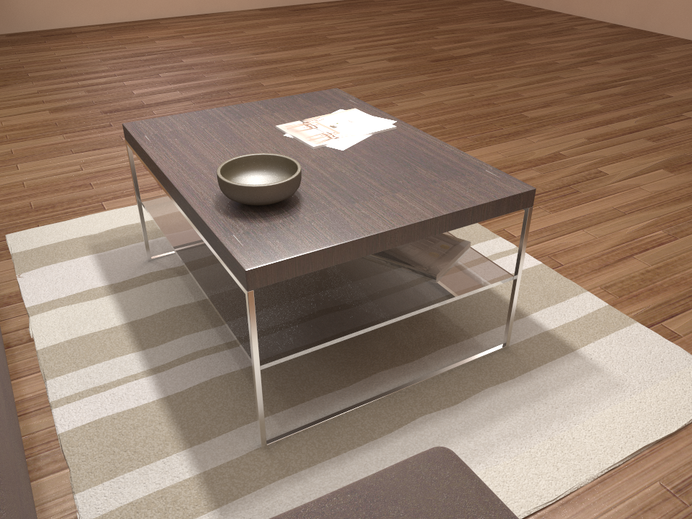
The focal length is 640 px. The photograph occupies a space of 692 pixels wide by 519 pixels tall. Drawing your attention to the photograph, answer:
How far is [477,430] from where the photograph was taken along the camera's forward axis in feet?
5.72

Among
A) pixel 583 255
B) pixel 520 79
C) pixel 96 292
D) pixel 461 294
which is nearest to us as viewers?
pixel 461 294

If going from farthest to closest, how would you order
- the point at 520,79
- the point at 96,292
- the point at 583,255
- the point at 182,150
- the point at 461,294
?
the point at 520,79
the point at 583,255
the point at 96,292
the point at 182,150
the point at 461,294

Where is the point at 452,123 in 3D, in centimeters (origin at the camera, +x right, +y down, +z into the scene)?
(65, -82, 390)

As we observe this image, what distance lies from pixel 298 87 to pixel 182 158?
2755 millimetres

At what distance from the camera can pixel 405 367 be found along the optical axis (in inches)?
77.1

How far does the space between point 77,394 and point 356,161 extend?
106 centimetres

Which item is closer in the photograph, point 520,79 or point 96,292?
point 96,292

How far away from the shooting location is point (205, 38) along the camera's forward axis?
19.4 ft

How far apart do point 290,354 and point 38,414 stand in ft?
2.55

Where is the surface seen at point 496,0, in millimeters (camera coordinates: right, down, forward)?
(1784, -3079, 7659)

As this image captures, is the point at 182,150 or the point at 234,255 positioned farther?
the point at 182,150

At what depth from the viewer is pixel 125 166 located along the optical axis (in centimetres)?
332

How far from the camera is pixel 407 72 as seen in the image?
489 cm

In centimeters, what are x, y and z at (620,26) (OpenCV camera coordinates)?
(270, -229, 636)

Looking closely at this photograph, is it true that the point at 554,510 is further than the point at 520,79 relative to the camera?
No

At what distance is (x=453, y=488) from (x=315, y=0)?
740 cm

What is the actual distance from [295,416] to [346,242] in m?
0.56

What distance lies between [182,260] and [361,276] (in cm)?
56

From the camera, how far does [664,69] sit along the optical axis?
4981mm

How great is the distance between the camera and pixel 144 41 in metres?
5.78

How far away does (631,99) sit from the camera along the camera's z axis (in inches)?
170

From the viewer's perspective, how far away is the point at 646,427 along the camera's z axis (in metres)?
1.75
